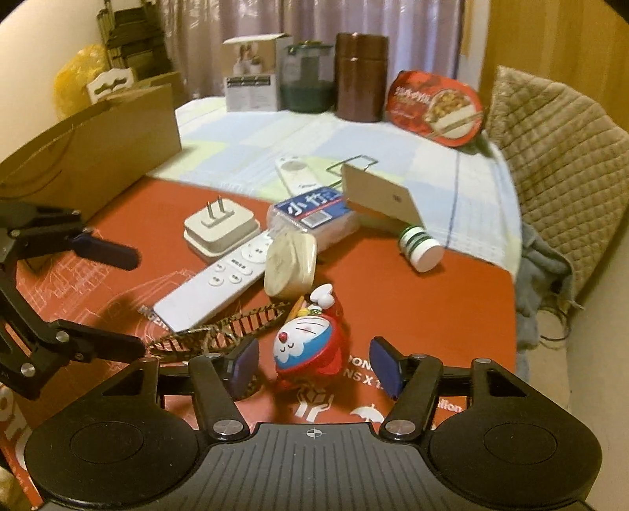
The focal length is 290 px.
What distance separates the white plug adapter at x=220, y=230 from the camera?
256 mm
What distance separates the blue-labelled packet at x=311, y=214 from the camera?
254 mm
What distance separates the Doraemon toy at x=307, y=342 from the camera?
156 mm
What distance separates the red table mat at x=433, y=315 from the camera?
224 mm
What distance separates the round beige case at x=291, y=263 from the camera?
208 mm
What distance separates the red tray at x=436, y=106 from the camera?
449 mm
